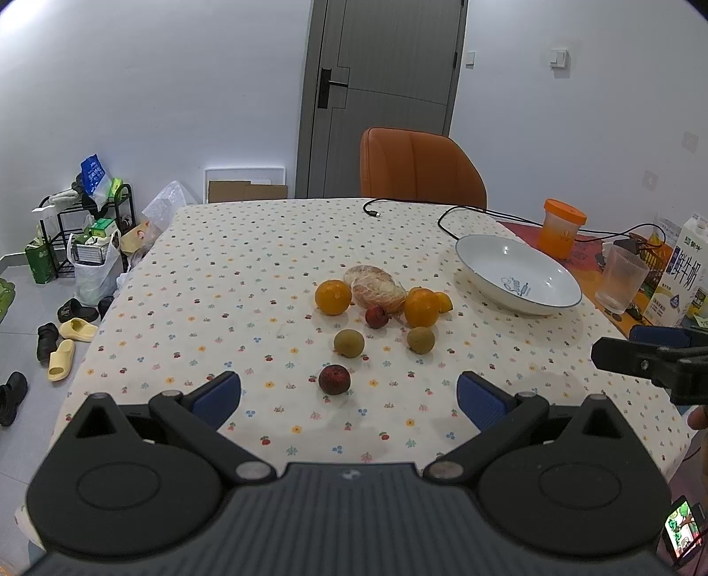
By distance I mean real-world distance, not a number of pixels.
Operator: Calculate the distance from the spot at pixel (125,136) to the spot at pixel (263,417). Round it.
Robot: Approx. 190 centimetres
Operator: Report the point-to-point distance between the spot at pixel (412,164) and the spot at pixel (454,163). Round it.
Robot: Approx. 15 centimetres
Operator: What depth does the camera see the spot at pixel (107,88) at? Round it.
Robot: Approx. 116 centimetres
